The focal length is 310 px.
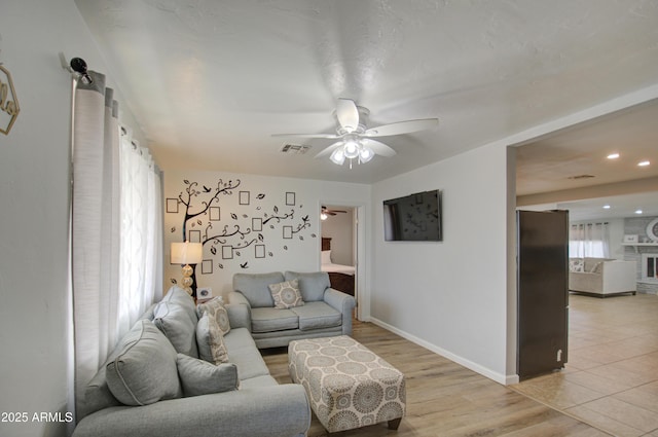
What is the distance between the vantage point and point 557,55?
1.68 m

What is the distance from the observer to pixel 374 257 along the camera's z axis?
5.48m

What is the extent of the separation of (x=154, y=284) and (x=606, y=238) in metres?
13.0

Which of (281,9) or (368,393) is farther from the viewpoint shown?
(368,393)

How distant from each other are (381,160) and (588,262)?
8.58 m

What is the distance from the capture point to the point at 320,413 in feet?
7.18

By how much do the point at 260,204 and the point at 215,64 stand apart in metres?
3.21

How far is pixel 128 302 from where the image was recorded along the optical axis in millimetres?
2188

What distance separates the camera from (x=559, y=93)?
2.12m

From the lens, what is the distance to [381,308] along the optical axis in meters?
5.20

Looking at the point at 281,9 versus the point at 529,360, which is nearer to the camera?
the point at 281,9

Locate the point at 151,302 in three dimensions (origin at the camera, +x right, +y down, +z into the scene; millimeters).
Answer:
(-1807, 859, 3129)

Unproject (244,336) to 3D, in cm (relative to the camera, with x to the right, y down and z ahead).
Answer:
(-85, 118, 307)

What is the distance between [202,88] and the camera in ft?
6.80

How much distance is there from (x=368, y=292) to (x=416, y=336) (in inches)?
53.3

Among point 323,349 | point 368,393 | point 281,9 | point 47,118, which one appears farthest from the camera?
point 323,349

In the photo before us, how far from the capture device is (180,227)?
14.7 ft

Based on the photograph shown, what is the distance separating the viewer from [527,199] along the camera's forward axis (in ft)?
21.3

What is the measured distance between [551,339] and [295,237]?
3590 mm

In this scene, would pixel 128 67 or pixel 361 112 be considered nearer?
pixel 128 67

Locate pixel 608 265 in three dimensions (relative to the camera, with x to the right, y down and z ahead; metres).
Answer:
(7.37, 1.25, 8.11)

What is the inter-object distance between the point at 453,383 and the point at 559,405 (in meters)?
0.86

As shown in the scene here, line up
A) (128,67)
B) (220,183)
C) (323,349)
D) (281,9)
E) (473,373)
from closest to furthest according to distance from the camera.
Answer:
1. (281,9)
2. (128,67)
3. (323,349)
4. (473,373)
5. (220,183)
